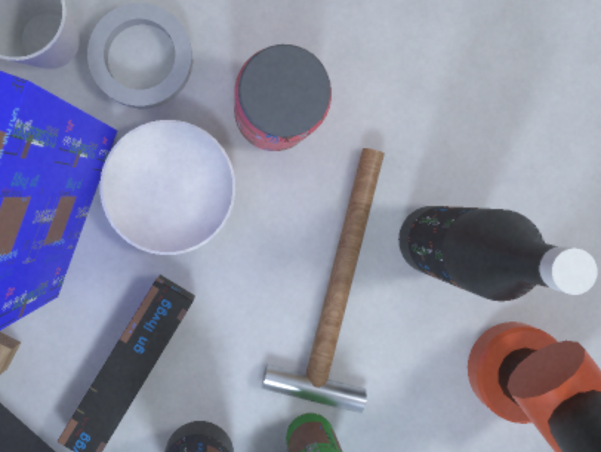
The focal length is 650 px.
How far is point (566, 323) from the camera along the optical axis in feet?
2.48

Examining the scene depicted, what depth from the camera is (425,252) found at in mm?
631

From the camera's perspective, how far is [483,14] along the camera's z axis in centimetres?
72.9

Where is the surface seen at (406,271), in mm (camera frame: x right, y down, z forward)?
(116, 50, 733)

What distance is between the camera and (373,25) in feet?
2.35

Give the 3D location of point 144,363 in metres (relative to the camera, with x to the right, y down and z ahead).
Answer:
(-0.161, 0.140, 0.666)

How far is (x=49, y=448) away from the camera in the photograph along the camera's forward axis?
2.290 feet

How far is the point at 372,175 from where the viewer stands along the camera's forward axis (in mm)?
698

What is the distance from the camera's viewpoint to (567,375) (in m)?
0.58

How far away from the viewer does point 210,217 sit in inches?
27.30

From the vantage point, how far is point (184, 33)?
671mm
